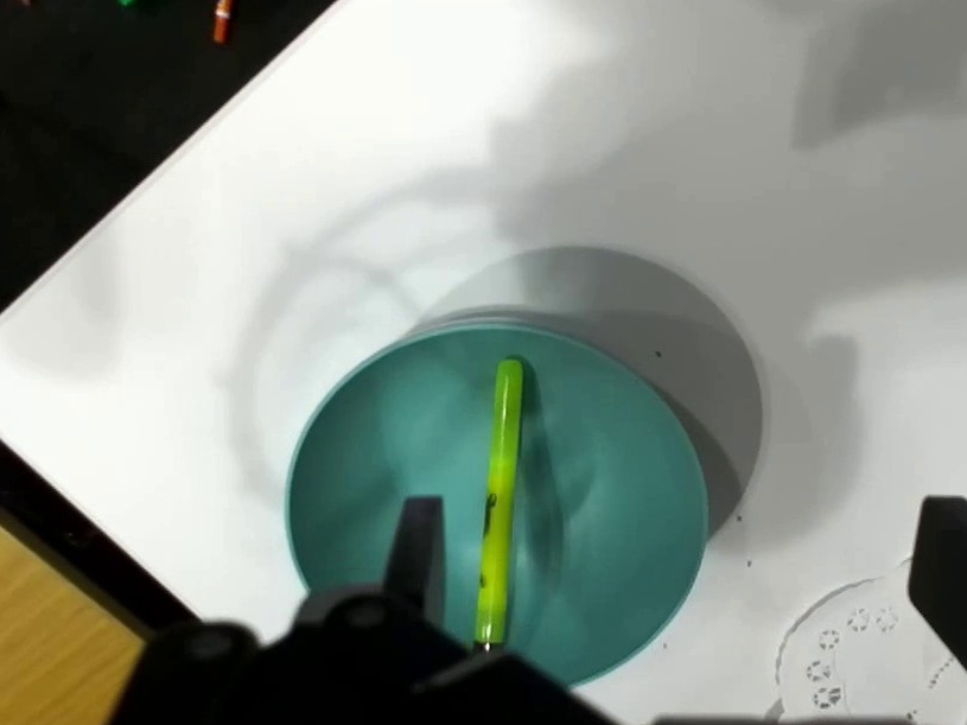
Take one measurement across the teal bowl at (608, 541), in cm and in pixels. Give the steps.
Actual span ≈ 16.8 cm
Edges: (313, 417), (700, 560)
Span in pixels = √((700 − 313)² + (560 − 417)²) = 413 px
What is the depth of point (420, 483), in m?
0.417
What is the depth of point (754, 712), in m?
0.474
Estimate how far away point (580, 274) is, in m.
0.382
